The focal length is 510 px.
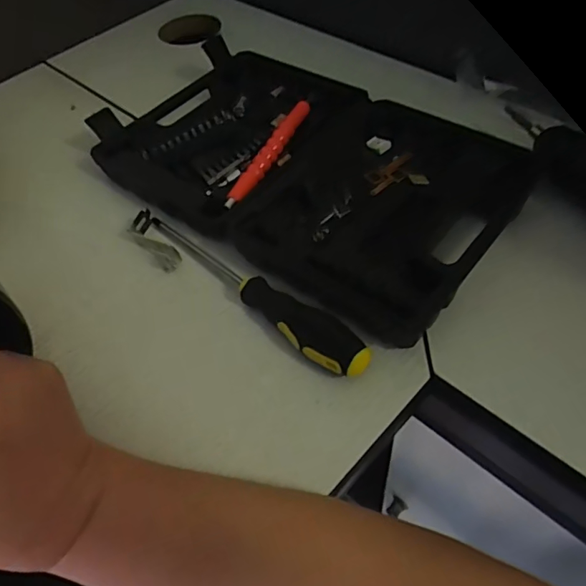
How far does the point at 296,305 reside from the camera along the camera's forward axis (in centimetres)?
34.4

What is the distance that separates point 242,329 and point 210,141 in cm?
19.1

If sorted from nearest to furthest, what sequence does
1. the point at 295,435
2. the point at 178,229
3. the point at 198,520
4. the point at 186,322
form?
the point at 198,520 → the point at 295,435 → the point at 186,322 → the point at 178,229

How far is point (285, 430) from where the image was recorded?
31.1cm

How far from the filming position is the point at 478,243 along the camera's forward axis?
36.3cm

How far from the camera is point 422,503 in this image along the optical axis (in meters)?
0.60

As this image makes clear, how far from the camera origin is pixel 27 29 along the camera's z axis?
65.2 centimetres

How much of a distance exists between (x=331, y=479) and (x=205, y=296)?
0.17 metres

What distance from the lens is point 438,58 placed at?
515 mm

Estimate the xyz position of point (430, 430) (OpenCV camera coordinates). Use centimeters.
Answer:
(12.3, 12.4, 46.2)

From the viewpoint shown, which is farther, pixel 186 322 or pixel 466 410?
pixel 186 322

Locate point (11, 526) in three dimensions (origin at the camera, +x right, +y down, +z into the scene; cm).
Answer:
(-10.5, 8.7, 19.1)

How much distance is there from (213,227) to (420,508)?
44.3cm

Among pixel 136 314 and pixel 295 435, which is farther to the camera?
pixel 136 314

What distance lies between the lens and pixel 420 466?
535 mm

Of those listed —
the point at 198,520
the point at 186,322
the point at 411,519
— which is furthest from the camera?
the point at 411,519

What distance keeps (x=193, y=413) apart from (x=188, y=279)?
0.384 ft

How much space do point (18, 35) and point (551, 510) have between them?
0.78 meters

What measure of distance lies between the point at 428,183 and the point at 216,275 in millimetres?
192

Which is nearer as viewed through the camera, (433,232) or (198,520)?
(198,520)

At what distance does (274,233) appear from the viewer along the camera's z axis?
1.279 ft

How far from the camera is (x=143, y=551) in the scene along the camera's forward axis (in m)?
0.22

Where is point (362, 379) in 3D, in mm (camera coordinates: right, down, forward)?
(45, 56, 331)
